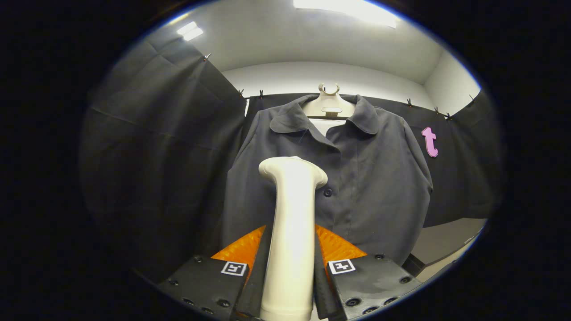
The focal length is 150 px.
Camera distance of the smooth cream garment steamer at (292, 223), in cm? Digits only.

10.3

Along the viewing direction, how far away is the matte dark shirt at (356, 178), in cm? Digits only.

26.6

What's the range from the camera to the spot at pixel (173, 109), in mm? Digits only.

512

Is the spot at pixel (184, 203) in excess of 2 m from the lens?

no

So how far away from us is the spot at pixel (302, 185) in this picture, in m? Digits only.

0.134

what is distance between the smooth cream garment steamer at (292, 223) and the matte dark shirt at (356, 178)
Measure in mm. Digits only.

210

